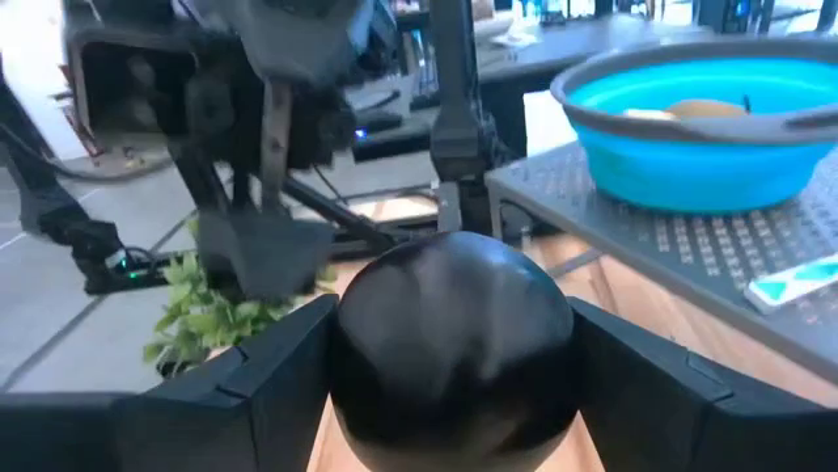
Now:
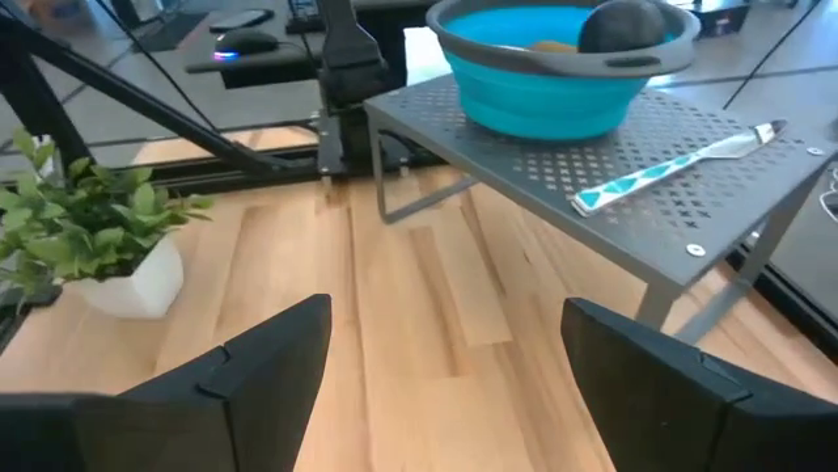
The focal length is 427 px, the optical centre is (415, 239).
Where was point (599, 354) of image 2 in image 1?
on the gripper
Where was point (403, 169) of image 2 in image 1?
[525, 239]
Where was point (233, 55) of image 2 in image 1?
[362, 133]
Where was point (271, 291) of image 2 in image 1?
hidden
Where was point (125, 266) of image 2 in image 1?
hidden
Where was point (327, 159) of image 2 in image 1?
[447, 229]
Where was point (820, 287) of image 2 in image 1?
out of view
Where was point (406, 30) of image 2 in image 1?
[526, 96]
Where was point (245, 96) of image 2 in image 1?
[372, 169]
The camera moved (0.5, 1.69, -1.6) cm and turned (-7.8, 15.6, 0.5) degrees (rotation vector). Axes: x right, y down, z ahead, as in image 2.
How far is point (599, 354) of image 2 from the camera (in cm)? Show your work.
Same point in image 1: it moves with the camera, so can't triangulate
Depth ≈ 9.0 cm
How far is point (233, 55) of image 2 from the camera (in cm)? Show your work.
Same point in image 1: (362, 133)
Lens distortion: small
With the camera's turn undone = (362, 133) rotated by (7.8, -15.6, -0.5) degrees = (229, 58)
Disparity in x = 229 - 233 = -4 px, too small to triangulate
Depth ≈ 82.5 cm
